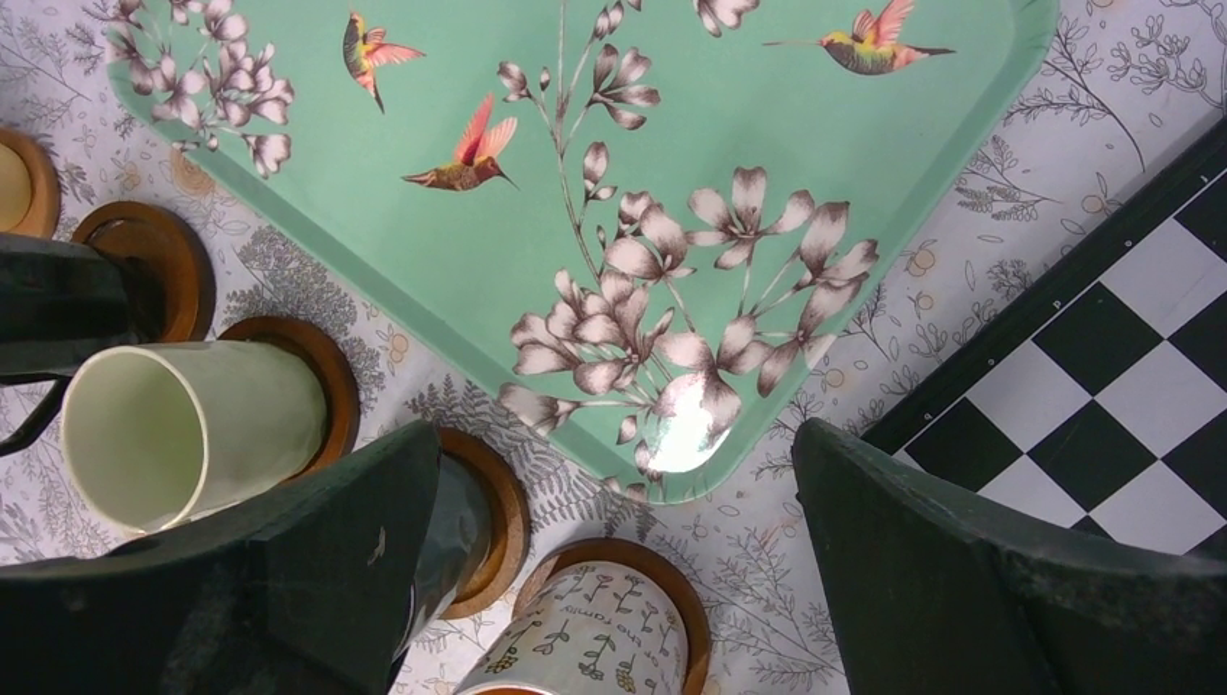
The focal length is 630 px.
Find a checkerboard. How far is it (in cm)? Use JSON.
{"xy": [1067, 419], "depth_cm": 26.7}
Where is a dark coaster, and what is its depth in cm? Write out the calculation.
Location: (133, 232)
Opposite edges: (106, 204), (209, 327)
Span in the image = sqrt((209 - 106)^2 + (327 - 204)^2) = 160 px
Physical span: about 10.3 cm
Depth = focal length * physical span / span in the image = 630 * 10.3 / 160 = 40.6 cm
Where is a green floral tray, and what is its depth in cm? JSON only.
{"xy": [615, 184], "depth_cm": 32.2}
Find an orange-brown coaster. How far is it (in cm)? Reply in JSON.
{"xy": [492, 579], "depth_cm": 34.6}
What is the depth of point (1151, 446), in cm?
26.0
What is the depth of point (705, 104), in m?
0.310
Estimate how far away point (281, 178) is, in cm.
37.0
